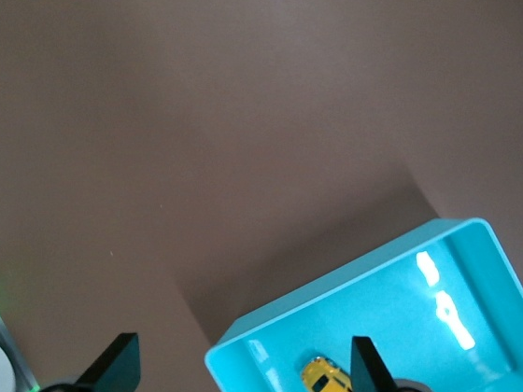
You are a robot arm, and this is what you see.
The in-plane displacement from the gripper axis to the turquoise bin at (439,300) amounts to 224 millimetres right and 84 millimetres down.
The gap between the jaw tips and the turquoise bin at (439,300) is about 367 millimetres.
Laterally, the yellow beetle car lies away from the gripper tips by 78 millimetres right.
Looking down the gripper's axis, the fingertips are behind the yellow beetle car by 260 millimetres.
